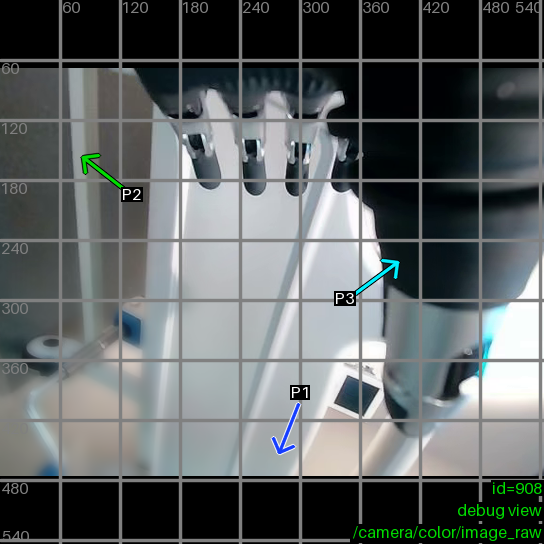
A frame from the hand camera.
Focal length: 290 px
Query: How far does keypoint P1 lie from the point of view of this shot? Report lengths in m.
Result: Approx. 0.31 meters.
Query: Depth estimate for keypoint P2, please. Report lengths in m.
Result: Approx. 0.48 meters.
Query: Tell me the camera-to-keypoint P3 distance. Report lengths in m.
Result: Approx. 0.06 meters.
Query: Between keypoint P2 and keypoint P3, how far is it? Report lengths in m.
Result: Approx. 0.55 meters.
